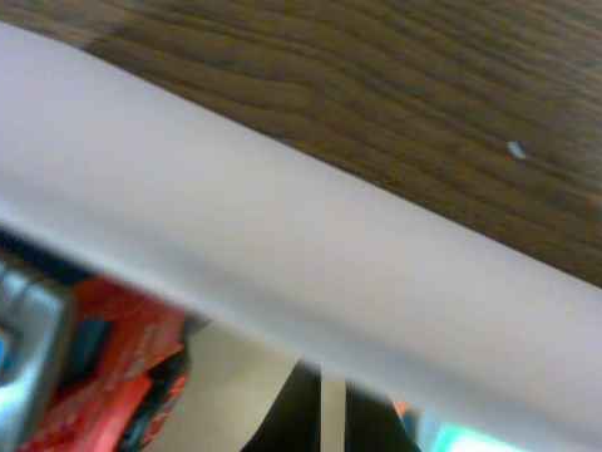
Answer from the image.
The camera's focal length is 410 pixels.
Pick the farther one: pixel (129, 354) or pixel (350, 199). -> pixel (350, 199)
depth of pixel (563, 227)
Roughly is fine. Say it as you would aloud. -> one hundred thirteen millimetres
Which is nearer to the camera, would you say: pixel (420, 75) or pixel (112, 281)? -> pixel (112, 281)
how far away is pixel (499, 226) from the camera in this shot
Roughly is fine. Say it as you would aloud. -> one hundred fifteen millimetres
Can you tell how far pixel (52, 290) is from the camera? Roughly is fine. Say it as you would aloud. -> sixty-three millimetres
